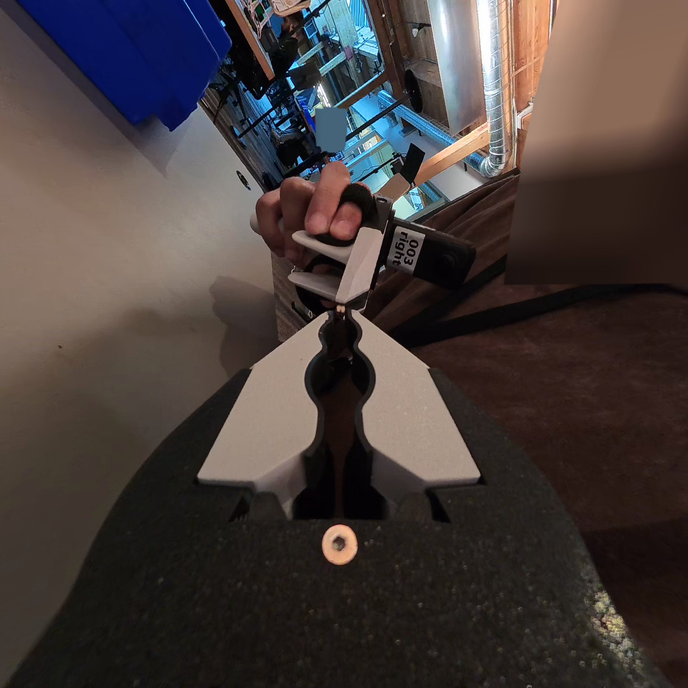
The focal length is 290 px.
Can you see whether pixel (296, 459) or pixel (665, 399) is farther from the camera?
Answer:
Pixel (665, 399)
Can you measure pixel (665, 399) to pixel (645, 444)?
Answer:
3.9 cm
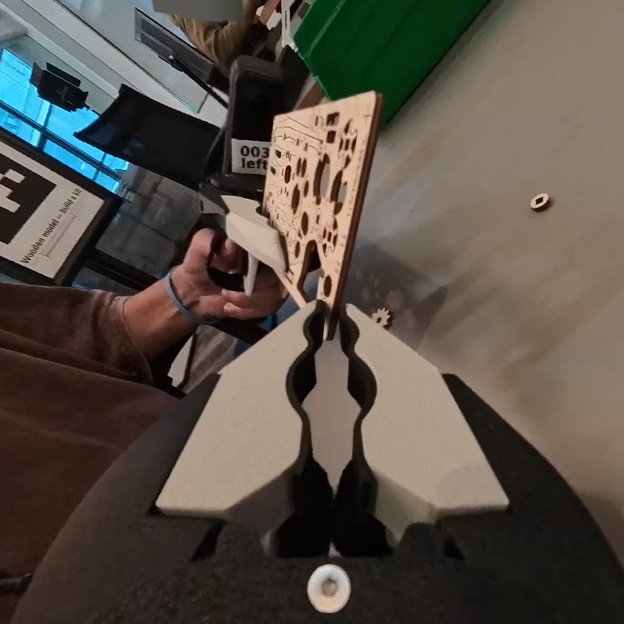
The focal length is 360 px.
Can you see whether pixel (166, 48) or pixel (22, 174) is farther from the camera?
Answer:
Pixel (166, 48)
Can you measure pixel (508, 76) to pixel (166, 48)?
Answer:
186.2 cm
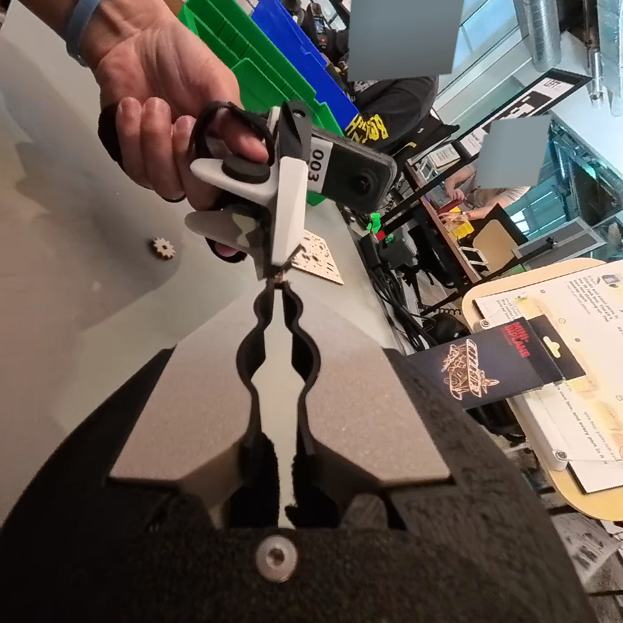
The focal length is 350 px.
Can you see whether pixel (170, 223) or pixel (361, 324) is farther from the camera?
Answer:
Pixel (361, 324)
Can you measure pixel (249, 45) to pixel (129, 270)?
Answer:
50.2 cm
